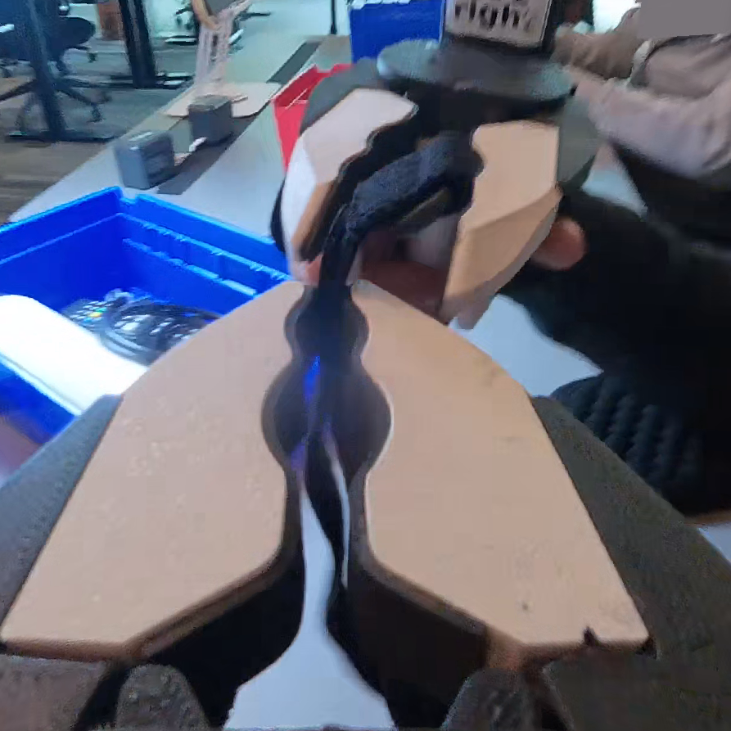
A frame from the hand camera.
[request] Is the spot at (424, 44) or the spot at (182, 541) the nearer one?
[reply] the spot at (182, 541)
[request] Is the spot at (126, 611) or the spot at (676, 349) the nearer one?
[reply] the spot at (126, 611)
[request] Is the spot at (178, 327) or the spot at (8, 161) the nearer one?
[reply] the spot at (178, 327)
[request] I want to know how far the spot at (407, 557) is from the camera.
[reply] about 7.4 centimetres
[request] From the spot at (407, 557), how far is the spot at (178, 327)?
[reply] about 49.7 centimetres
[request] How long would a straight line from the spot at (424, 44) to the spot at (8, 161) be?
[reply] about 331.3 centimetres
